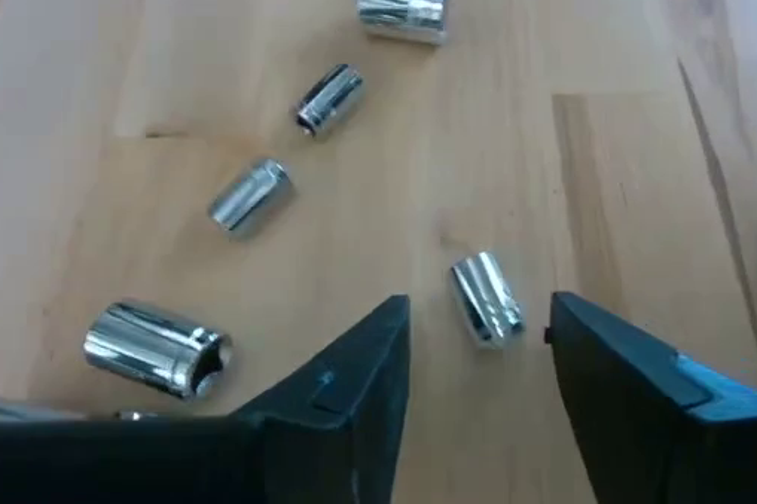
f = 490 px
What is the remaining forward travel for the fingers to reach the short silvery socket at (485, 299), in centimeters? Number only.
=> 1.1
